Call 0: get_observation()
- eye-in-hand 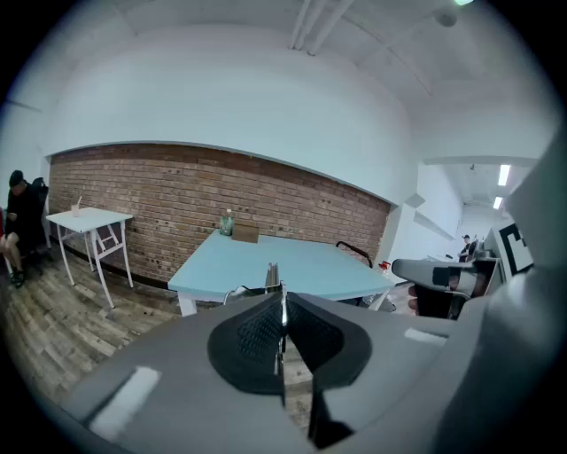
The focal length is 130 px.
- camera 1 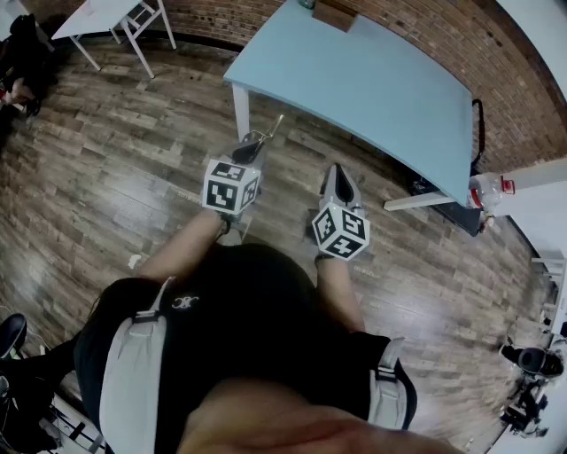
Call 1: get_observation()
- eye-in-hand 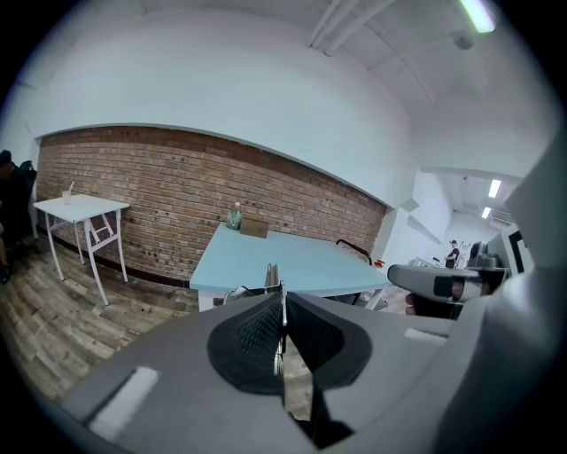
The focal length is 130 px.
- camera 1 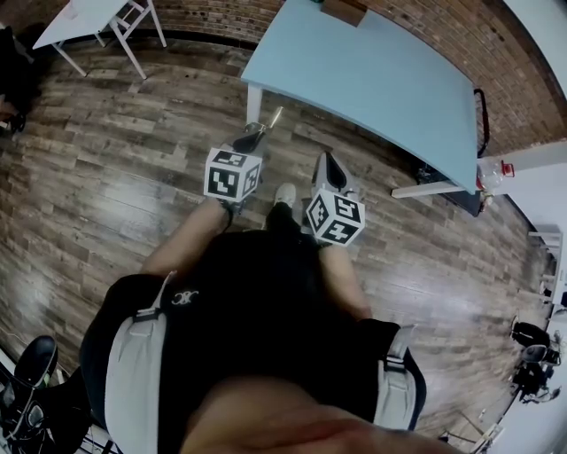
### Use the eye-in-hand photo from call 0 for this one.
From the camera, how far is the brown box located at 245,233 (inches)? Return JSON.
{"result_in": 36}

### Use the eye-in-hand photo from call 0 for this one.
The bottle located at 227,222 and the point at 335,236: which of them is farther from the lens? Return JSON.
{"result": "point at 335,236"}

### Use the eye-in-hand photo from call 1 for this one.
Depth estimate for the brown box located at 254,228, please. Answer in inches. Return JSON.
{"result_in": 36}

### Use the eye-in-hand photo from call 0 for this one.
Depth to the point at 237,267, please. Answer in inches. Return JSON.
{"result_in": 23}

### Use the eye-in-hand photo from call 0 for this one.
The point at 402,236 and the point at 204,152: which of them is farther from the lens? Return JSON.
{"result": "point at 402,236"}

